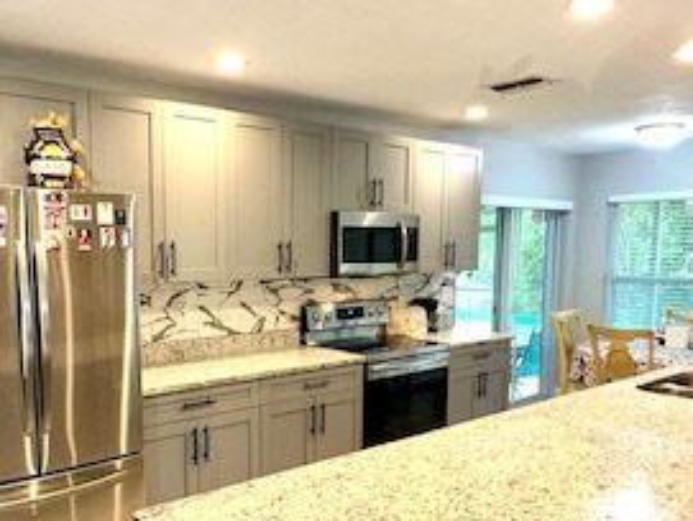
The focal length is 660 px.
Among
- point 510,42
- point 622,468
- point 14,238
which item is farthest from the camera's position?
point 510,42

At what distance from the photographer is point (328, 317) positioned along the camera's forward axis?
4317 mm

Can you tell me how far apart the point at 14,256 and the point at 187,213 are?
3.70 ft

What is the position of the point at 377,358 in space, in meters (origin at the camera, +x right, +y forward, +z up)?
(0.16, 3.88, -0.60)

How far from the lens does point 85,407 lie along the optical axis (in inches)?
97.4

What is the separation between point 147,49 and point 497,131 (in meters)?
3.11

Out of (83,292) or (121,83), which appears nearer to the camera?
(83,292)

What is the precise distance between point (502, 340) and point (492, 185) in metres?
1.49

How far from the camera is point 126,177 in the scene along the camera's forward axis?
3087 millimetres

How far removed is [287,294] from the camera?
4.16 meters

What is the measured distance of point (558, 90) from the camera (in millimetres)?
3794

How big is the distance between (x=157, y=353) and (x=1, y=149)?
4.24ft

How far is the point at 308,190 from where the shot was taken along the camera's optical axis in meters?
3.87

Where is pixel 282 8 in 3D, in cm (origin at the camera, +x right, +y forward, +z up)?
(-24, 243, 87)

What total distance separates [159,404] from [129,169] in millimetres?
1117

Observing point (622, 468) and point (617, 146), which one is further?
point (617, 146)

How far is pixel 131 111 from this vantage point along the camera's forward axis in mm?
3118

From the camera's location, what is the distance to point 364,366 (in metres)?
3.80

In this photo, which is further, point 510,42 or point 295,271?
point 295,271

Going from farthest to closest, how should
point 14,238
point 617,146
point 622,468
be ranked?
point 617,146 → point 14,238 → point 622,468

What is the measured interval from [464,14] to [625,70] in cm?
122

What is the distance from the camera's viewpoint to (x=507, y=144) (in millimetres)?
5765

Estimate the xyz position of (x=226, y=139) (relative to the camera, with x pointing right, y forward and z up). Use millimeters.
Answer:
(-648, 3479, 612)
